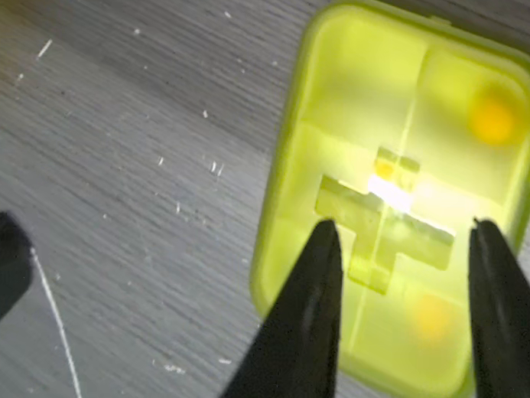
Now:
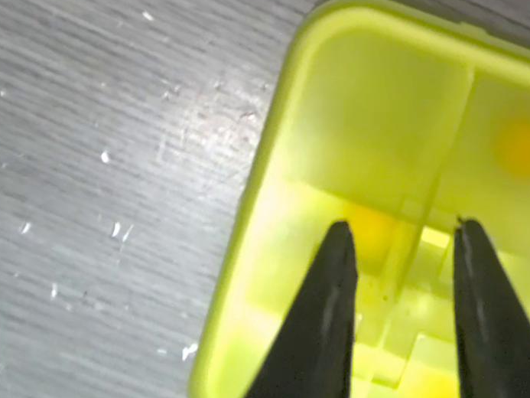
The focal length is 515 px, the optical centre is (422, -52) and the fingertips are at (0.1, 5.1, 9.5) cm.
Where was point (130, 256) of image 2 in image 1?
[223, 187]
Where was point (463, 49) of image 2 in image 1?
[430, 37]
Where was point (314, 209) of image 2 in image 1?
[330, 153]
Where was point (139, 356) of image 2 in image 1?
[230, 262]
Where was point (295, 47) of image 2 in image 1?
[307, 34]
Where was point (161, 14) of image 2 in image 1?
[236, 13]
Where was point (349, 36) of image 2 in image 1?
[345, 26]
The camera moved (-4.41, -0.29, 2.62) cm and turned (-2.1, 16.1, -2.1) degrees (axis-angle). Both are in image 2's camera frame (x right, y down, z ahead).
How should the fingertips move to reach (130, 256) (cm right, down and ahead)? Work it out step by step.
In image 1: (223, 187)
Lens distortion: small
With the camera's turn undone = (223, 187) rotated by (2.1, -16.1, 2.1) degrees = (26, 192)
Disparity in x = 26 − 130 = -104 px
Pixels from centre = 26 − 422 = -396 px
Depth = (focal length × move right − pixels from centre × move ahead) / disparity = (515 × (-4.41) − (-396) × 2.62) / (-104) = (-2271.15 − (-1037.52)) / (-104) = -1233.63 / (-104) = 11.9 cm
Right of the camera ≈ -6.8 cm
Down from the camera ≈ 6.7 cm
Offset = (right, down, depth) − fingertips = (-6.8, 6.7, 11.9) − (0.1, 5.1, 9.5) = (-6.9, 1.6, 2.4) cm
If I closed now, would that point be between the fingertips? no
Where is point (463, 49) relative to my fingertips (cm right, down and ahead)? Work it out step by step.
In image 1: (430, 37)
Lens distortion: small
With the camera's turn undone = (430, 37) rotated by (2.1, -16.1, 2.1) degrees = (279, 18)
Disparity in x = 279 − 463 = -184 px
Pixels from centre = 279 − 422 = -143 px
Depth = (focal length × move right − pixels from centre × move ahead) / disparity = (515 × (-4.41) − (-143) × 2.62) / (-184) = (-2271.15 − (-374.66)) / (-184) = -1896.49 / (-184) = 10.3 cm
Right of the camera = (x − centre x) × depth / focal length = (463 − 422) × 10.3 / 515 = 0.8 cm
Down from the camera = (y − centre y) × depth / focal length = (49 − (-52)) × 10.3 / 515 = 2.0 cm
Offset = (right, down, depth) − fingertips = (0.8, 2.0, 10.3) − (0.1, 5.1, 9.5) = (0.7, -3.1, 0.8) cm
If I closed now, would that point be between the fingertips? no
